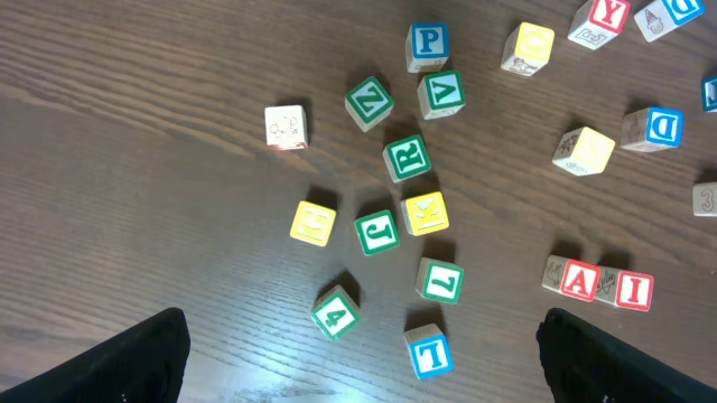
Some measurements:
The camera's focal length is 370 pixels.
1. What is the forward (approach-axis) distance from the jaw tips to the wooden block @ [370, 101]? I need it in m.
0.228 meters
2. What's the approach-axis offset to the cube @ [427, 343] from the fingertips? I need it in m.
0.140 meters
3. How far left or right should I steer the arm to line up with the wooden block @ [370, 101]? I need it in m.
right by 0.008 meters
4. how much sideways and how much vertical for the gripper to target the cube @ [427, 343]
I need it in m.
right by 0.053 meters, then down by 0.156 meters
